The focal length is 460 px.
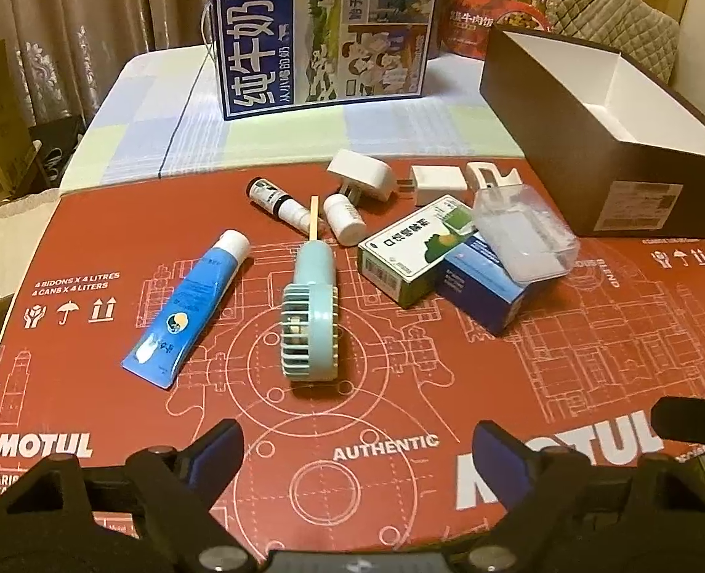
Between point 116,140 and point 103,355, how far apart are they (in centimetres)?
34.5

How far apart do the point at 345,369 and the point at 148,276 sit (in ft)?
0.633

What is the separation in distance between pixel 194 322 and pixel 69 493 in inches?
10.45

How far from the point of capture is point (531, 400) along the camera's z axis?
0.304m

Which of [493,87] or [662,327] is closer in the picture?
[662,327]

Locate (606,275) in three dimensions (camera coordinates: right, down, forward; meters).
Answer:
(0.245, -0.014, 0.396)

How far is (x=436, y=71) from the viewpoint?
69.9 cm

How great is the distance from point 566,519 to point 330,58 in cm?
57.5

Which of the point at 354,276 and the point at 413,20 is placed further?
the point at 413,20

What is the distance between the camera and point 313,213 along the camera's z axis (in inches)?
15.68

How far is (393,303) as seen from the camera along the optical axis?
36.1 centimetres

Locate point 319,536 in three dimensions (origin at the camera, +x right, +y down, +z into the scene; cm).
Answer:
(-2.0, 14.4, 23.7)

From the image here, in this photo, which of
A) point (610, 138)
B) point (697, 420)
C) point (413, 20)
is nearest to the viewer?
point (697, 420)

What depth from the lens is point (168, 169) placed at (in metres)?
0.481

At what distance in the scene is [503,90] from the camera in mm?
567

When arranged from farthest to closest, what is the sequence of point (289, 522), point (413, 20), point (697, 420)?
point (413, 20) > point (289, 522) > point (697, 420)

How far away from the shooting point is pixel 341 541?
23.6cm

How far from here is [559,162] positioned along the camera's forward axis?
0.451 metres

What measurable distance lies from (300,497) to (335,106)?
0.496 m

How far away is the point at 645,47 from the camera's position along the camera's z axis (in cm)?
79.5

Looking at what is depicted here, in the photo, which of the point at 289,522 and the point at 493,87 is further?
the point at 493,87

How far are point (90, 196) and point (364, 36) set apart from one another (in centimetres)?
38.1

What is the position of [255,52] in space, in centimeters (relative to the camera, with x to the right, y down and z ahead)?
(-11.7, -28.3, 49.6)
